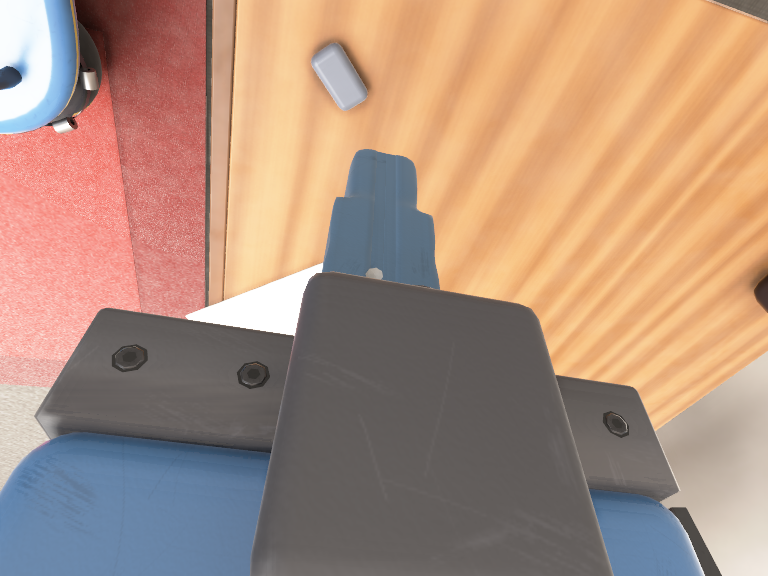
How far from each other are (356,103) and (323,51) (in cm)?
4.2

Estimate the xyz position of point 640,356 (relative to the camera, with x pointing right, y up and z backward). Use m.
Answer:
(0.360, -0.096, -0.632)

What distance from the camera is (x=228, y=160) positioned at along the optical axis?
14.58 inches

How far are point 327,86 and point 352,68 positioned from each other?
0.022m

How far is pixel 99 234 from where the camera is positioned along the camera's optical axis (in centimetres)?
127.4

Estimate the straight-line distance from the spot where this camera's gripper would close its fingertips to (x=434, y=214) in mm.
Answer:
279

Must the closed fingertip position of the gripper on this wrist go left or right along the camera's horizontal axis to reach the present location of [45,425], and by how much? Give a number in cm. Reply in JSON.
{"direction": "left", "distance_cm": 4.2}

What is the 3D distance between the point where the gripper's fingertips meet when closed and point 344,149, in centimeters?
23.3

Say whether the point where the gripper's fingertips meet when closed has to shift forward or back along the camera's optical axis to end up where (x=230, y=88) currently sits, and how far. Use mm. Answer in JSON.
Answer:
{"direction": "forward", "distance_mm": 175}

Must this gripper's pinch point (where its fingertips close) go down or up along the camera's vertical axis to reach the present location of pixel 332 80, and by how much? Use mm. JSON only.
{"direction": "up", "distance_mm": 113}

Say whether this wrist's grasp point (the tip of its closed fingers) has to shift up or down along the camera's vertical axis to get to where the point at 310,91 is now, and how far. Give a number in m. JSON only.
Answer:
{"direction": "up", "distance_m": 0.112}

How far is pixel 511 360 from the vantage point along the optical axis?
0.053 meters

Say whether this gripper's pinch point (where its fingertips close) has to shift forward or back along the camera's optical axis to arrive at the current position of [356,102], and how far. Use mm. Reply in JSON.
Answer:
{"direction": "forward", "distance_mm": 179}

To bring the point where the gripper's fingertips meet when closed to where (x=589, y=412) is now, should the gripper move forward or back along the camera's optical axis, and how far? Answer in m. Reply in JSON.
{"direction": "back", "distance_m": 0.077}

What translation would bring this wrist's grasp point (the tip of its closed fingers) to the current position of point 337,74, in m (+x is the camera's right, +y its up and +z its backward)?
(-0.031, 0.116, -0.163)

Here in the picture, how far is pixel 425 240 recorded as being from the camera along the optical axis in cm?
11.6

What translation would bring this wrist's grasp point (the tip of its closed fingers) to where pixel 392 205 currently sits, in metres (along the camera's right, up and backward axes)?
(0.005, -0.011, 0.030)

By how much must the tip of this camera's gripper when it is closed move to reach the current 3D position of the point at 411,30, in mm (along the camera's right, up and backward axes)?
(21, 144, -158)

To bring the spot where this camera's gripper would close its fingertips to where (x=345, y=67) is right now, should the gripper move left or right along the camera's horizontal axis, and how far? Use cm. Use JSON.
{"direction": "left", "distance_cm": 2.5}
